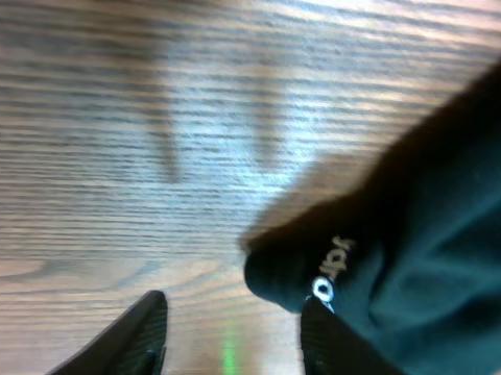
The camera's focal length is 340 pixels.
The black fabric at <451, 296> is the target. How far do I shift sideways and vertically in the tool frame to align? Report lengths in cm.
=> Right: 8.3 centimeters / down: 2.1 centimeters
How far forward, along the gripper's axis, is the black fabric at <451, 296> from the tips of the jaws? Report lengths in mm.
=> 27 millimeters
